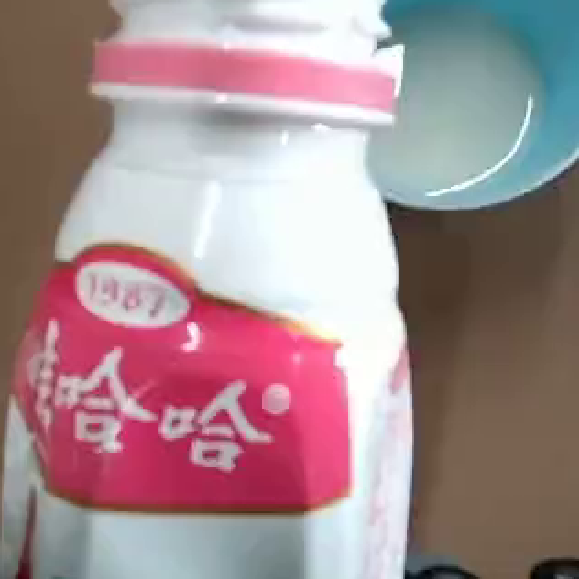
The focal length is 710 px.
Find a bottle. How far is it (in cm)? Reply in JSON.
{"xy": [211, 427], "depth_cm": 7.6}
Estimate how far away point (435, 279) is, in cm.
23.5
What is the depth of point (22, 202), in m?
0.268
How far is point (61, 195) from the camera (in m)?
0.265
